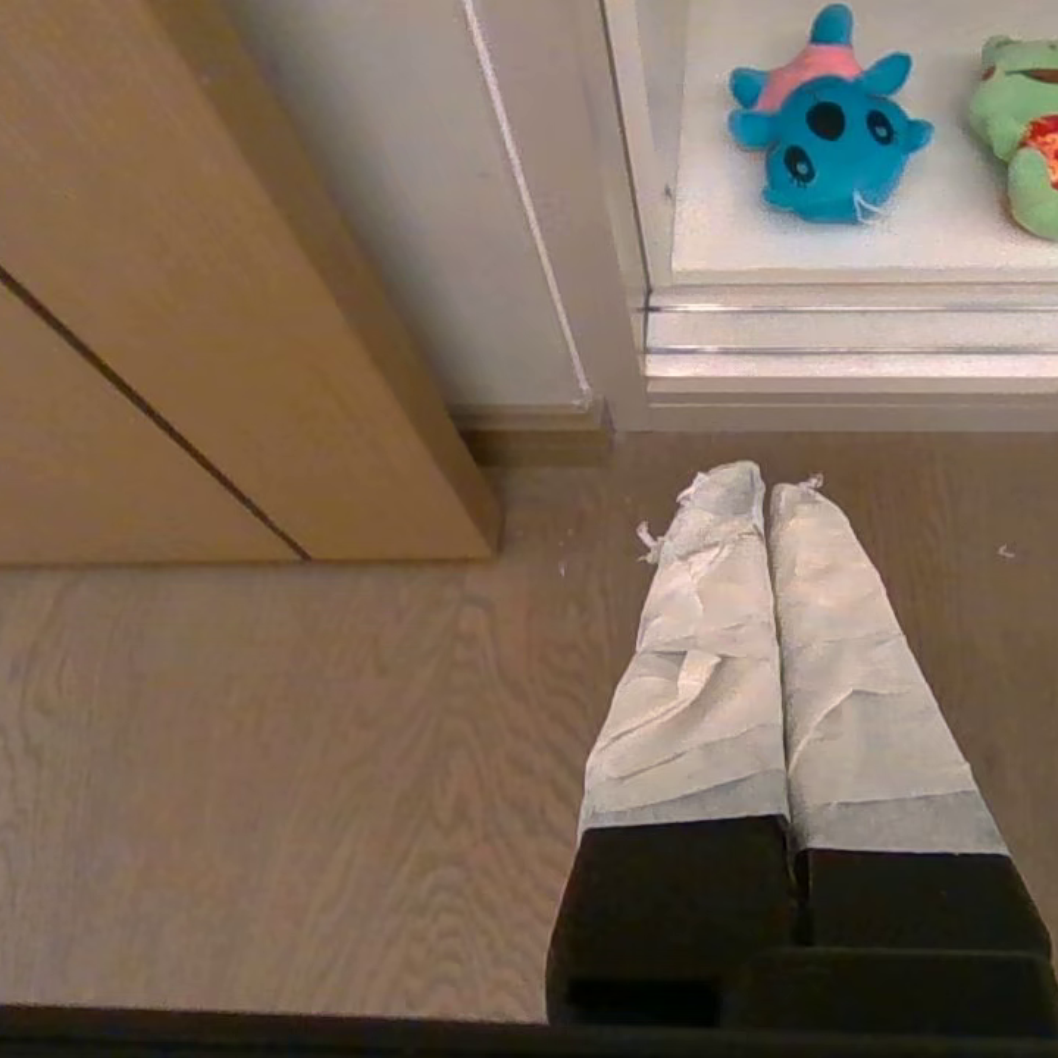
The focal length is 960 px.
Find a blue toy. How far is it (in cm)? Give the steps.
Pixel: (836, 134)
Opposite edges: (766, 170), (910, 71)
Size in pixels = √((910 - 766)² + (170 - 71)²) = 175 px
True size ≈ 15.6 cm
Depth = focal length · true size / size in pixels = 960 · 15.6 / 175 = 85.6 cm
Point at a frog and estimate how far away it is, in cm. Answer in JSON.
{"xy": [1052, 100], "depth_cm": 77.4}
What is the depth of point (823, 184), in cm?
78.6
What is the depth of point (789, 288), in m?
0.83
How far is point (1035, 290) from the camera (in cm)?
80.6
